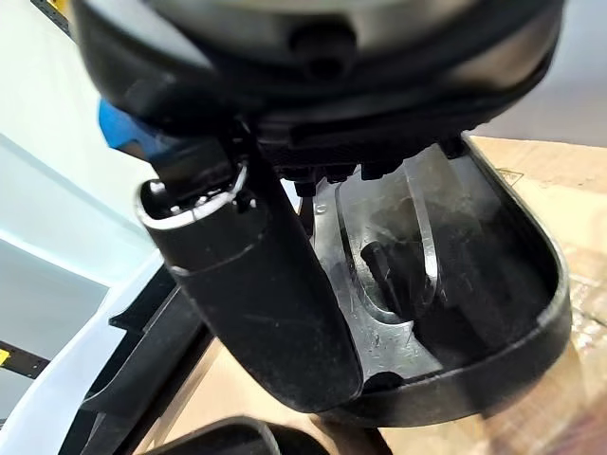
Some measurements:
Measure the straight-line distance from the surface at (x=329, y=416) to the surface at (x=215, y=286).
8.1 cm.
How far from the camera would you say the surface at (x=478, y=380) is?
8.4 cm.
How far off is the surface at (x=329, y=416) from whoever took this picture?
10.9 cm.
